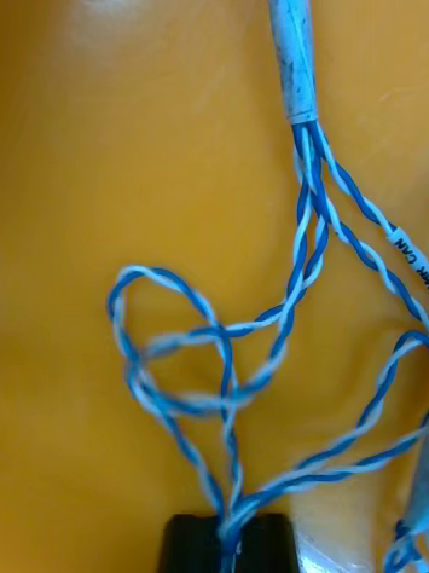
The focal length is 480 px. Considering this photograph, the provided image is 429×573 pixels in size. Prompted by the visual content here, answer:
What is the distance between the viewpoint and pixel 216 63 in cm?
7.5

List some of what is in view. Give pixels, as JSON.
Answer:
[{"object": "blue-white cable", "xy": [302, 225]}]

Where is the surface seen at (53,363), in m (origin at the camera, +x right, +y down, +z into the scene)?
(-0.031, 0.015, 0.092)

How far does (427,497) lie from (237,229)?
6.5 centimetres

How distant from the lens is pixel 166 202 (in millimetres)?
82

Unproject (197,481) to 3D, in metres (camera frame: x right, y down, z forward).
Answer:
(-0.003, 0.040, 0.097)

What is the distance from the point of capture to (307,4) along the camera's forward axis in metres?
0.066

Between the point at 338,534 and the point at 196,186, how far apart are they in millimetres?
77

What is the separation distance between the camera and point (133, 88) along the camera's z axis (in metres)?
0.077

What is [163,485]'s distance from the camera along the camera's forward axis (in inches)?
3.86

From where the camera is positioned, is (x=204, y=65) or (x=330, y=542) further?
(x=330, y=542)

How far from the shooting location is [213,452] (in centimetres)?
9.5

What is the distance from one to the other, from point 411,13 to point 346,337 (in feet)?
0.172

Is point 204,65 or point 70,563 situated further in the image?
point 70,563

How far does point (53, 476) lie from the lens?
0.100 m

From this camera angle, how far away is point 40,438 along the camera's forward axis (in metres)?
0.097

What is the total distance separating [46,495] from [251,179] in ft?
0.256
